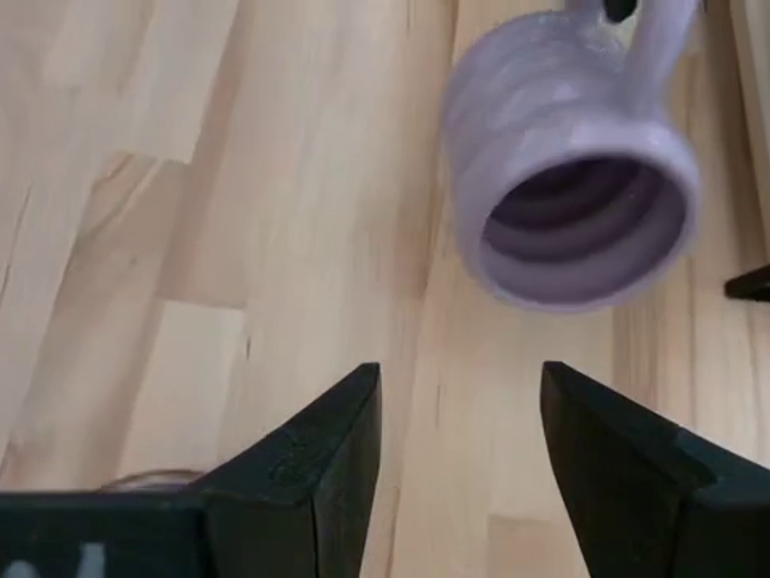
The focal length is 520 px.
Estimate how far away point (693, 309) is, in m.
0.314
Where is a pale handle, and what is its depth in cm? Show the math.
Location: (637, 79)
Endpoints: (630, 48), (677, 60)
Size in pixels = √((677 - 630)² + (60 - 48)²) = 49 px
Physical size ≈ 1.4 cm
Distance = focal length × physical size / size in pixels = 520 × 1.4 / 49 = 14.9 cm
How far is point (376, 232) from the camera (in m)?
0.295
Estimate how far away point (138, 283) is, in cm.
26.6
